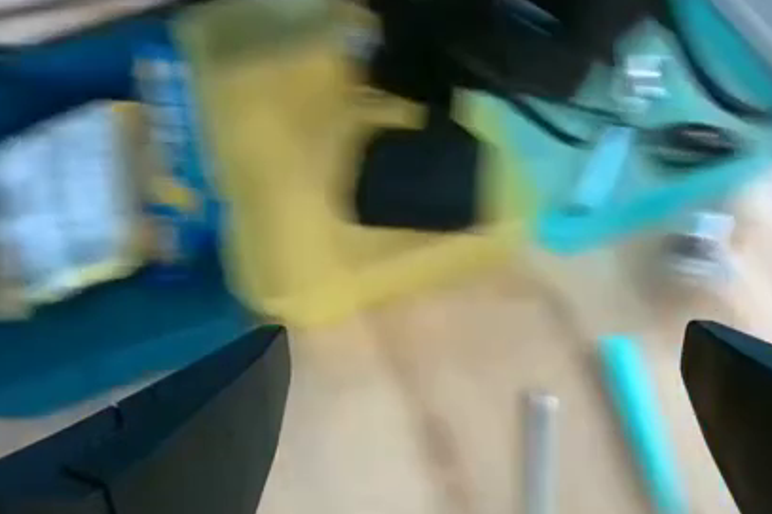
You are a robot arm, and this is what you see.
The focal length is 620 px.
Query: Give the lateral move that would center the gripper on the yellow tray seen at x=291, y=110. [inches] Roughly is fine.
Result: 5 left
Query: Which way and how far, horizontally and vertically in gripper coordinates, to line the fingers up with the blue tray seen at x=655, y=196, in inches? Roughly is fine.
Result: 5 right / 2 down
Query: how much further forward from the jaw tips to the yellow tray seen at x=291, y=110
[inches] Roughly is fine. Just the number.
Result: 16
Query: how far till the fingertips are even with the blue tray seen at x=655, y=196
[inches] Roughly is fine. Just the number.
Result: 11
